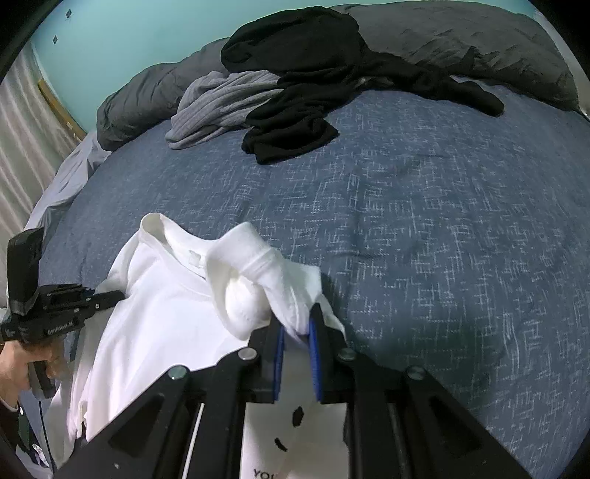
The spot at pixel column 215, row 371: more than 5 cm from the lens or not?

yes

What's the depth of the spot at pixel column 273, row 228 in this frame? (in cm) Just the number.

19.9

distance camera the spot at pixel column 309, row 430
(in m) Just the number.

0.100

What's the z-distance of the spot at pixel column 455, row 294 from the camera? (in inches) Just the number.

4.9

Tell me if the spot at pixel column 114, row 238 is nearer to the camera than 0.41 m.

yes

